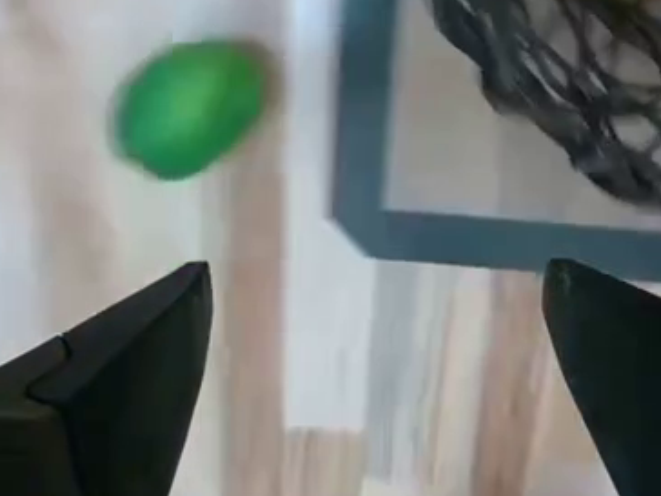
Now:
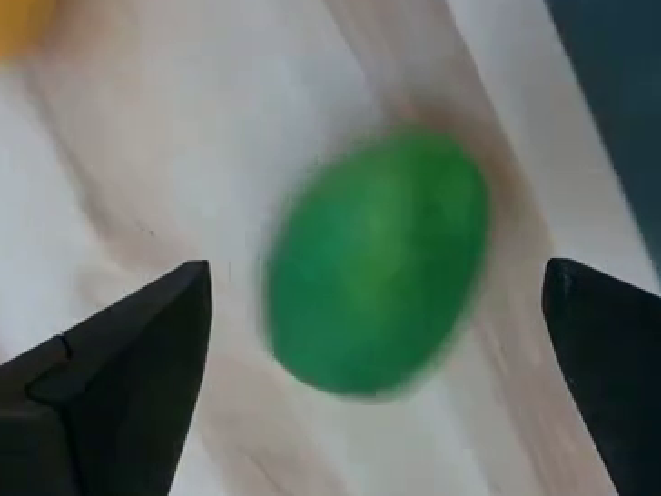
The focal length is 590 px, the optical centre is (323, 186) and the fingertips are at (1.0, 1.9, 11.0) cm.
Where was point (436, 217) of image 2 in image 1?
[230, 101]
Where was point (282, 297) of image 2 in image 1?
[132, 105]
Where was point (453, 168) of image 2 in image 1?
[250, 77]
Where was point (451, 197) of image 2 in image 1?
[243, 92]
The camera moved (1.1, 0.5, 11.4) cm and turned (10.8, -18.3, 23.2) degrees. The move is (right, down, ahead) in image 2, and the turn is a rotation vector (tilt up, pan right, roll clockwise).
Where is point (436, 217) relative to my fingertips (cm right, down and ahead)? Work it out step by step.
Same point in image 1: (230, 101)
Lens distortion: small, but there's too little parallax to triangulate reliably
Depth: about 12.2 cm
Right of the camera = (x - centre x) * depth / focal length = (436 - 323) * 12.2 / 590 = 2.3 cm
Down from the camera = (y - centre y) * depth / focal length = (217 - 186) * 12.2 / 590 = 0.6 cm
Offset = (right, down, depth) - fingertips = (2.3, 0.6, 12.2) - (1.0, 1.9, 11.0) = (1.3, -1.3, 1.2) cm
Between the fingers? no
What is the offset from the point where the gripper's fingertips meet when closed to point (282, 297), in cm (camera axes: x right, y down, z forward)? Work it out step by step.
Same point in image 1: (132, 105)
Lens distortion: small
With the camera's turn undone = (132, 105) rotated by (-10.8, 18.3, -23.2) degrees = (329, 257)
Parallax in x = 329 - 282 = 47 px
Pixels from centre = 329 - 323 = 6 px
Depth = (focal length * move right - pixels from centre * move ahead) / parallax = (590 * 1.1 - 6 * 11.4) / 47 = (649 - 68.4) / 47 = 580.6 / 47 = 12.4 cm
Right of the camera = (x - centre x) * depth / focal length = (282 - 323) * 12.4 / 590 = -0.9 cm
Down from the camera = (y - centre y) * depth / focal length = (297 - 186) * 12.4 / 590 = 2.3 cm
Offset = (right, down, depth) - fingertips = (-0.9, 2.3, 12.4) - (1.0, 1.9, 11.0) = (-1.9, 0.4, 1.4) cm
Between the fingers? maybe
